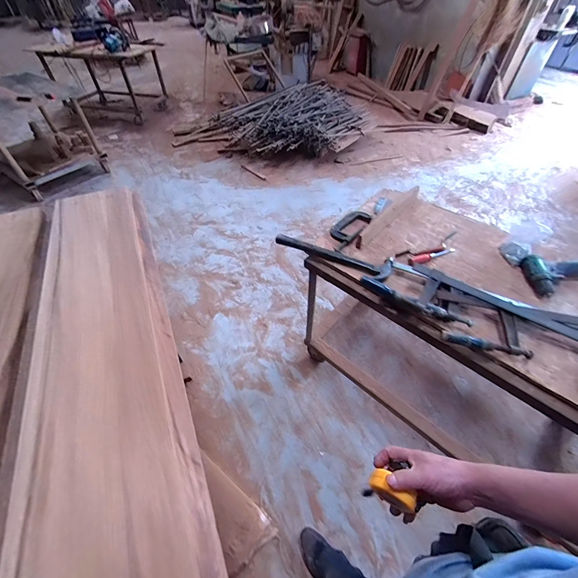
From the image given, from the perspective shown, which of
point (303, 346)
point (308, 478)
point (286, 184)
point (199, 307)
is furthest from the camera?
point (286, 184)

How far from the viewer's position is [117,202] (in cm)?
106.4

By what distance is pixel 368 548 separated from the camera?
1.007 metres

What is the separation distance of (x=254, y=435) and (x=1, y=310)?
1008 mm

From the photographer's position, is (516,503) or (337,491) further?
(337,491)

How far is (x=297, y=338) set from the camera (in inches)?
62.42

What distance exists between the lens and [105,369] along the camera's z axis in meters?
0.625

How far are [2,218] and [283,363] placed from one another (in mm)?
1294

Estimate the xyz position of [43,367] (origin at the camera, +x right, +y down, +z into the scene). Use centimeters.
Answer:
(-54.9, 17.5, 62.8)

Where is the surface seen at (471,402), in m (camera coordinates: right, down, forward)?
(0.864, 0.540, 1.335)

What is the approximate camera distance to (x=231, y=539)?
952 mm

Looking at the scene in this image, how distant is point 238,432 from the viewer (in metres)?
1.288

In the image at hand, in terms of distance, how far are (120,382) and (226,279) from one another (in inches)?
51.52

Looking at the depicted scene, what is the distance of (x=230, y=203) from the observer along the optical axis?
8.027 ft

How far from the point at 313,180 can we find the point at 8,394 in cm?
251.3

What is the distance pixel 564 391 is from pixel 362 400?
31.67 inches

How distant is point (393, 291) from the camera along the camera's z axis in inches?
30.88

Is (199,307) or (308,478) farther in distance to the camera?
(199,307)

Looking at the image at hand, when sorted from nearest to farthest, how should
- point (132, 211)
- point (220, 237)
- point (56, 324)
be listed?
point (56, 324) → point (132, 211) → point (220, 237)

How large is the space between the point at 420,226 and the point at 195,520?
42.97 inches

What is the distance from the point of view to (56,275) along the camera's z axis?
32.20 inches

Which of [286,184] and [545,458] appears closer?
[545,458]

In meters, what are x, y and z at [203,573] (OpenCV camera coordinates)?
(-0.130, 0.432, 0.428)
